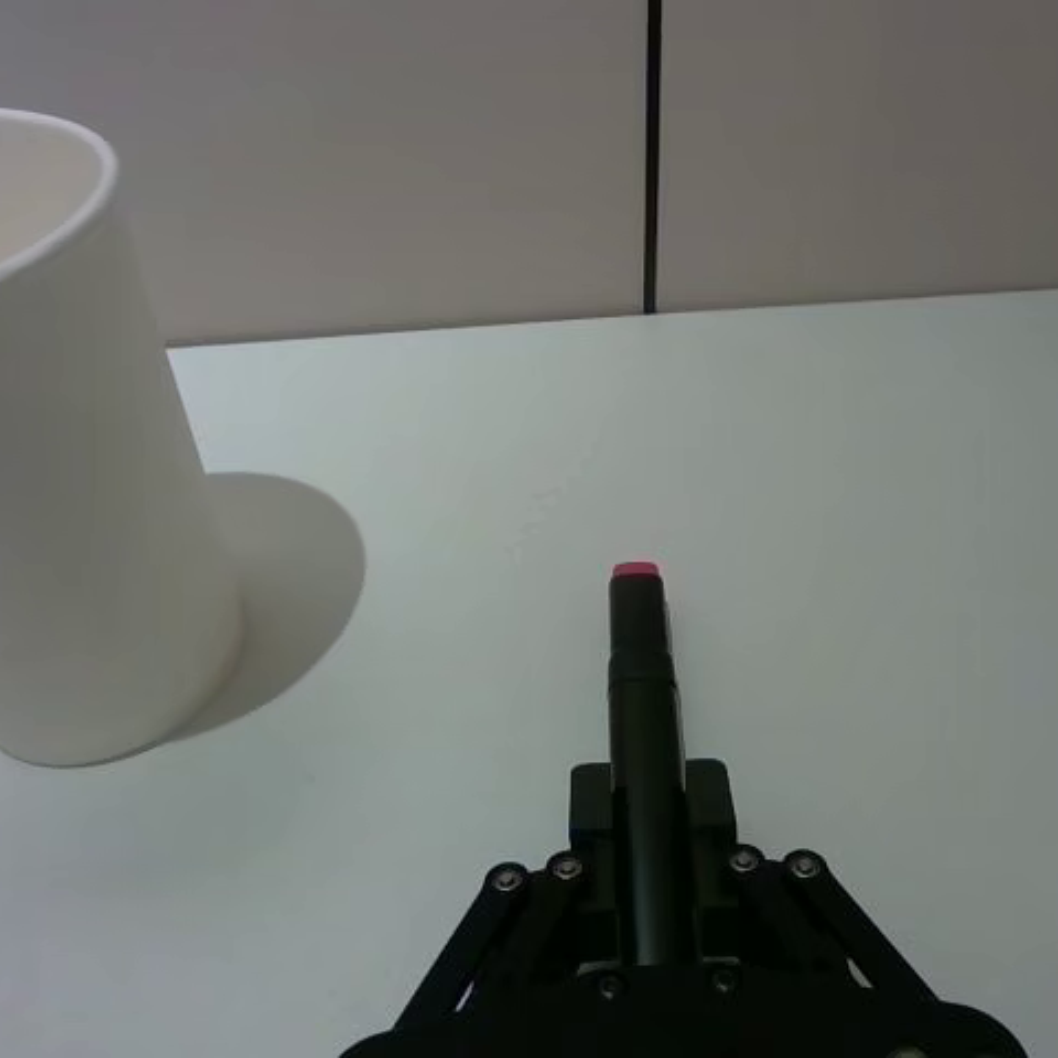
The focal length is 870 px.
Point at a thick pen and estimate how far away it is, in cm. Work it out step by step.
Position in the image: (644, 710)
Edge pixels: (611, 765), (682, 761)
Span in the image = sqrt((682 - 611)^2 + (765 - 761)^2) = 71 px
Real span: about 1.3 cm
Depth = focal length * real span / span in the image = 870 * 1.3 / 71 = 15.9 cm
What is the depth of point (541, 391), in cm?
29.0
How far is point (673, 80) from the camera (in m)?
0.27
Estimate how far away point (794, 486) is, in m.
0.27
